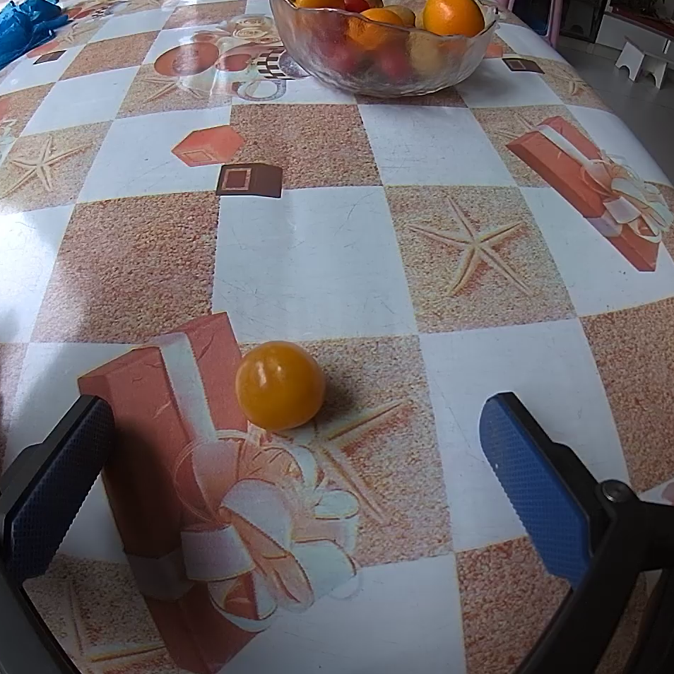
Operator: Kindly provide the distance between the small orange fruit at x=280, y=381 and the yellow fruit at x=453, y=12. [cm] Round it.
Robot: 20 centimeters
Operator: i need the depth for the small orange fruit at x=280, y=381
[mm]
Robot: 100 millimeters
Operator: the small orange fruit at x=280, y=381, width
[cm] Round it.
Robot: 2 centimeters
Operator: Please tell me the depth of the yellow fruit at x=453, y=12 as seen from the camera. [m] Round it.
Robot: 0.18 meters
